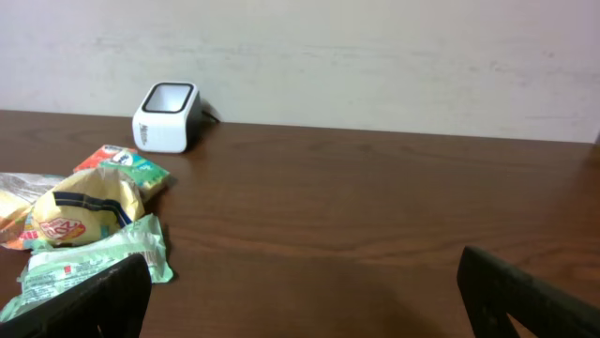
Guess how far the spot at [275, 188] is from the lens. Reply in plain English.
Around 43.1 centimetres.

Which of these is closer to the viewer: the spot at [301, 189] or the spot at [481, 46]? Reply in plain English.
That would be the spot at [301, 189].

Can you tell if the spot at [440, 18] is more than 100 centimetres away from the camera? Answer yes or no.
No

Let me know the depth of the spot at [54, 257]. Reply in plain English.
Depth: 27.2 centimetres.

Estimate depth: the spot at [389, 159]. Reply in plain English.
51.0 centimetres or so.

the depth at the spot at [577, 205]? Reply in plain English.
41.2 centimetres, roughly.

